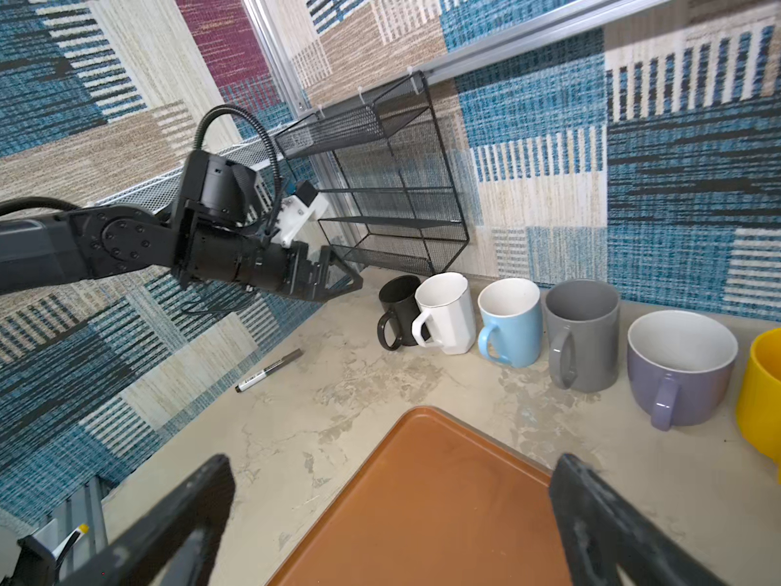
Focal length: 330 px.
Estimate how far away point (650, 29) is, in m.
0.369
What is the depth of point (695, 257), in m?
0.459
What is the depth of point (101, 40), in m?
0.561
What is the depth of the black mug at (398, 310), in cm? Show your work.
Actual span: about 12.7 cm
Endpoints: (397, 348), (400, 276)
Span in pixels = sqrt((400 - 397)^2 + (348 - 276)^2) = 72 px
Distance from the camera = focal length * actual span / span in pixels = 330 * 12.7 / 72 = 58.2 cm
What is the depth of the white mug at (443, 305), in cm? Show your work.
Actual span: about 12.1 cm
Endpoints: (443, 273), (443, 351)
Span in pixels = 351 - 273 = 78 px
Distance from the camera = focal length * actual span / span in pixels = 330 * 12.1 / 78 = 51.2 cm
